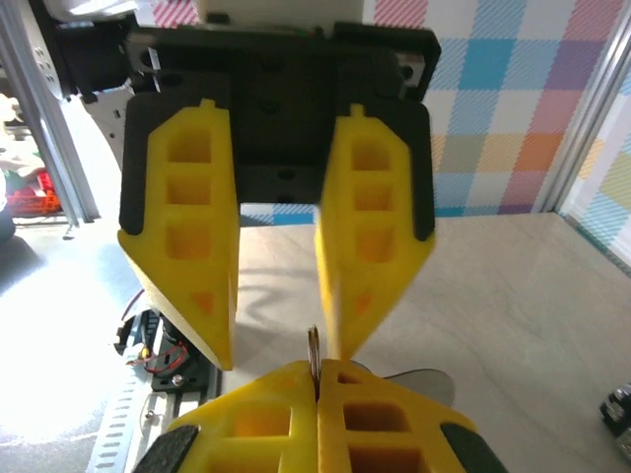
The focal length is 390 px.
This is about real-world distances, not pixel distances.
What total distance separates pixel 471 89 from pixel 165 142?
75.2 cm

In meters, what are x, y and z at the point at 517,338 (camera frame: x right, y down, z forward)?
(0.305, 0.149, 0.569)

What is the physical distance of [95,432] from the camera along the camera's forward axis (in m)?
0.443

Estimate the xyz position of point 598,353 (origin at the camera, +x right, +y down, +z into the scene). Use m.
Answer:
(0.413, 0.166, 0.551)

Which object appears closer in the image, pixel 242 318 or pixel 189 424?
pixel 189 424

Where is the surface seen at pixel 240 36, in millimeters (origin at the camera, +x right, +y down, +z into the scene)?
(-22, -62, 119)

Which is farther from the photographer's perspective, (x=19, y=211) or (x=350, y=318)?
(x=19, y=211)

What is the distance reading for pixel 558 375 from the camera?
52.0 centimetres

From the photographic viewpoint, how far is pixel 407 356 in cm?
54.0

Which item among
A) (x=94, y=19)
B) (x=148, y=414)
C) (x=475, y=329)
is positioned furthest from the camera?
(x=475, y=329)

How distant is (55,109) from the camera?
0.646 meters

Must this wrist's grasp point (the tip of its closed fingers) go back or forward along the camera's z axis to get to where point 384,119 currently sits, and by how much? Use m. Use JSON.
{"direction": "forward", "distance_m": 0.018}

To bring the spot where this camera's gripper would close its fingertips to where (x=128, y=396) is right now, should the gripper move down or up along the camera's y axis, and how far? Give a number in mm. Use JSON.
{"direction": "down", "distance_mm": 163}

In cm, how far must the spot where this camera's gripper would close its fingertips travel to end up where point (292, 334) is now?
48.4

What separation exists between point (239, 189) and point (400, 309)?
0.511 metres

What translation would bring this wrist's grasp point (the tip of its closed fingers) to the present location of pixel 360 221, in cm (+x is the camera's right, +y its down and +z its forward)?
(1.1, -3.9, 0.8)

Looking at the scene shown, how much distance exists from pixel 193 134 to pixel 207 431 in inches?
2.89

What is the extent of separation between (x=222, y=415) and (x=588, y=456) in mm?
540

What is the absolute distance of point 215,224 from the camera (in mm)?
96

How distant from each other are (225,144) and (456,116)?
2.455ft

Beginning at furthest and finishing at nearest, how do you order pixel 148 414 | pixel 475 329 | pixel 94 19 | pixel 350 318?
pixel 475 329
pixel 148 414
pixel 94 19
pixel 350 318

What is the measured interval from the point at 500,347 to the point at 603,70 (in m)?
0.572

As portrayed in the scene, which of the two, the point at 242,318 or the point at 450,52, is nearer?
the point at 242,318

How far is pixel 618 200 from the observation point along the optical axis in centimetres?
73.6

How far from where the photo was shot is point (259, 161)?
132 millimetres

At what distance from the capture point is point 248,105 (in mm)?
122

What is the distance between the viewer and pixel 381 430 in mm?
73
